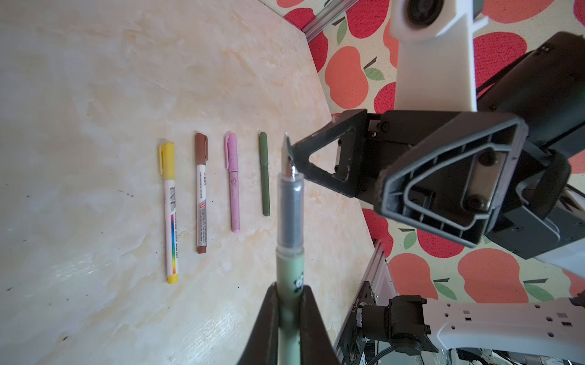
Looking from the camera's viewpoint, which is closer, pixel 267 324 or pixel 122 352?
pixel 267 324

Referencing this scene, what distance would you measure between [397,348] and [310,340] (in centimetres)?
46.6

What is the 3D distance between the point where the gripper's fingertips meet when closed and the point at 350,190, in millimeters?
98

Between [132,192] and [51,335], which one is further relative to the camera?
[132,192]

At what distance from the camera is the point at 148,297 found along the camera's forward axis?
0.631 feet

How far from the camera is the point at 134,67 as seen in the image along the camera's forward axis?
23.5 centimetres

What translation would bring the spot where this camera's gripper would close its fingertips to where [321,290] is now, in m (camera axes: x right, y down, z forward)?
(0.067, 0.154, 0.305)

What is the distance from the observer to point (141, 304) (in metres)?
0.188

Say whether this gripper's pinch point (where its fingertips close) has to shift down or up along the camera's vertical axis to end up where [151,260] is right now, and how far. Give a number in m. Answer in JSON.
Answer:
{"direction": "down", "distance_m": 0.025}

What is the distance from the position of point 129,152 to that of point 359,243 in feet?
1.852

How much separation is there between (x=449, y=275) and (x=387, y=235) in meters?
0.198

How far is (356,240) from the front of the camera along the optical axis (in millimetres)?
581

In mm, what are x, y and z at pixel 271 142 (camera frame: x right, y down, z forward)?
(-33, -64, 394)

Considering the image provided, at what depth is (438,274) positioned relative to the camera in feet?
2.131

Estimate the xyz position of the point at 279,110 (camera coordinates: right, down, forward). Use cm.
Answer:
(-1.8, -13.7, 44.5)

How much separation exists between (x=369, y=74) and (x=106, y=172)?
0.699 meters

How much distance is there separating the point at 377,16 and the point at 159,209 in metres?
0.744

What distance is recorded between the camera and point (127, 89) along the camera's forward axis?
0.733 feet

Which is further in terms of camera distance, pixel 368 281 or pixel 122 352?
pixel 368 281

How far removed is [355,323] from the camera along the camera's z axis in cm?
44.9

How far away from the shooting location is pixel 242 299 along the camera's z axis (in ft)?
0.875

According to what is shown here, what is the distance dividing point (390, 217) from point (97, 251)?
22.7 centimetres

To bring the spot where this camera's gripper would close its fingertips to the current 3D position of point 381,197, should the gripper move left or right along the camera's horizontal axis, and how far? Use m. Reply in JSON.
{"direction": "right", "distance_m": 0.037}

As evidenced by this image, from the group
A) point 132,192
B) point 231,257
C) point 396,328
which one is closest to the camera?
point 132,192

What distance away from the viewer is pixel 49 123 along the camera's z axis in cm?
17.1

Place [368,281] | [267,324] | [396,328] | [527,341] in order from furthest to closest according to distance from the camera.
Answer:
1. [368,281]
2. [396,328]
3. [527,341]
4. [267,324]

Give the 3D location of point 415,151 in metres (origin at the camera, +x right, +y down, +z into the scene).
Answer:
(0.054, -0.010, 0.087)
